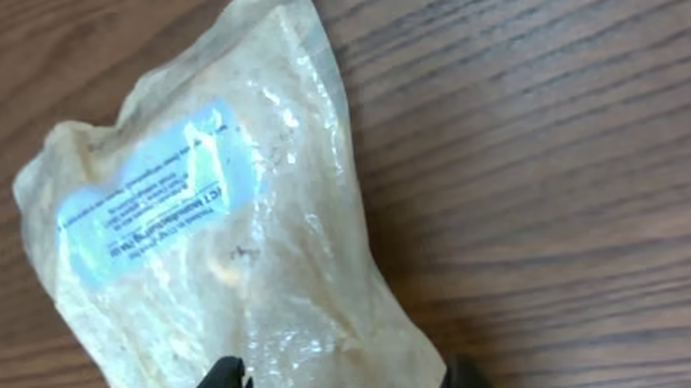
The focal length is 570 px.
- So how far away from us is point (231, 346) in this picture?
A) 198 mm
B) 343 mm
C) 594 mm
- A
- How far does point (400, 287) sit from point (329, 380)?
A) 22 mm
B) 41 mm
- B
- Depth of point (400, 287) from the viewer?
A) 210 mm
B) 116 mm
- A
- Report the depth value at point (51, 172).
A) 432 mm
B) 210 mm
- B
- Report the point-to-point distance between point (450, 273) and point (577, 206).
A) 98 mm
B) 48 mm
- B
